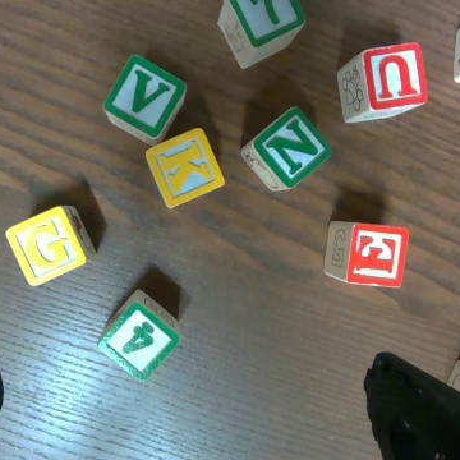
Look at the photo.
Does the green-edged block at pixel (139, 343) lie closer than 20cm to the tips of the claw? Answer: Yes.
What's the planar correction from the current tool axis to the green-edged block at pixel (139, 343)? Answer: 1.9cm left; 6.5cm down.
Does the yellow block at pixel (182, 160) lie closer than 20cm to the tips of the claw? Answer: Yes.
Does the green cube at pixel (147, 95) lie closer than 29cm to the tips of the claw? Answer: Yes.
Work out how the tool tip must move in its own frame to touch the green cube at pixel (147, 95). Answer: 1.5cm left; 4.3cm up; 13.3cm forward.
